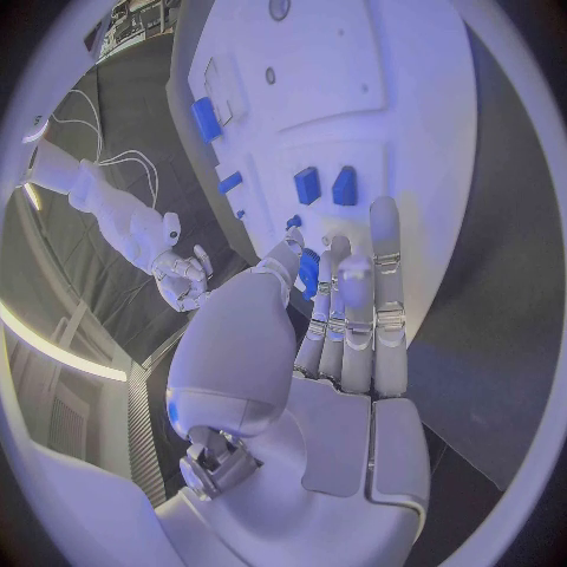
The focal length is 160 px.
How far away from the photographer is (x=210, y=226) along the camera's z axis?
3.604 feet

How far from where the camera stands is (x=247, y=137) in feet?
0.575

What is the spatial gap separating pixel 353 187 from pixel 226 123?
178 millimetres

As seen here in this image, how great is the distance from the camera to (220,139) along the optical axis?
0.234 meters

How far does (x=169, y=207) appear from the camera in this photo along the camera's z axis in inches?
35.63

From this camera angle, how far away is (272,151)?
0.517ft

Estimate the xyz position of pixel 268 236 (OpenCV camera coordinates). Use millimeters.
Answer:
(-33, -71, 288)

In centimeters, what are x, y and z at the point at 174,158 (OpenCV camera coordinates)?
(-75.9, -68.2, 80.5)

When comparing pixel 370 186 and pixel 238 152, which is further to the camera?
pixel 238 152

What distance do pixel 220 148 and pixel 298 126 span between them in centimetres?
21.5

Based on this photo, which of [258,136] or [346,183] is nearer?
[346,183]

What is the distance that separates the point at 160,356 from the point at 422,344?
1.726m

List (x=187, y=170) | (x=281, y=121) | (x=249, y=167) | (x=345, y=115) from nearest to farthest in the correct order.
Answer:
1. (x=345, y=115)
2. (x=281, y=121)
3. (x=249, y=167)
4. (x=187, y=170)

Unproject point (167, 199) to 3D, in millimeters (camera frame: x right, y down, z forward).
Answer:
(-828, -477, 875)

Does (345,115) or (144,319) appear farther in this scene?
(144,319)

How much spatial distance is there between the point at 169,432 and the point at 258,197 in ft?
3.924

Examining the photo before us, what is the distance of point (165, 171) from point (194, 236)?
432 mm

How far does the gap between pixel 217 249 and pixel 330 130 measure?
49.21 inches

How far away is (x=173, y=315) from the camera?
3.816 feet

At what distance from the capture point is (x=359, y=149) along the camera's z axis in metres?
0.085

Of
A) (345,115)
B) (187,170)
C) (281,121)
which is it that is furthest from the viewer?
(187,170)

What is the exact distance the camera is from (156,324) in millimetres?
1098

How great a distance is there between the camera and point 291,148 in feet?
0.430
